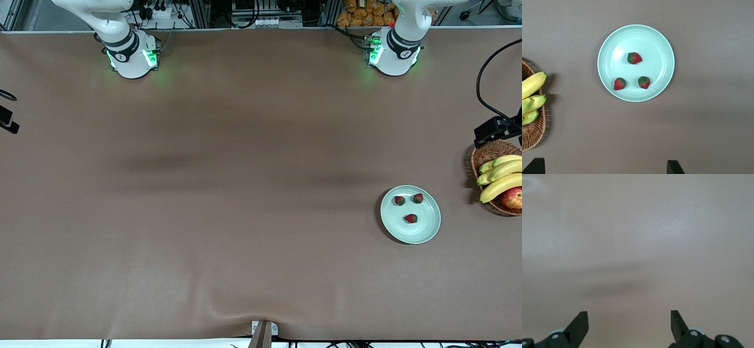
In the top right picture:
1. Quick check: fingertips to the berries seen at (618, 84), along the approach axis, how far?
38.4 centimeters
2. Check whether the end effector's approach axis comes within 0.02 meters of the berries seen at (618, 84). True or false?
false
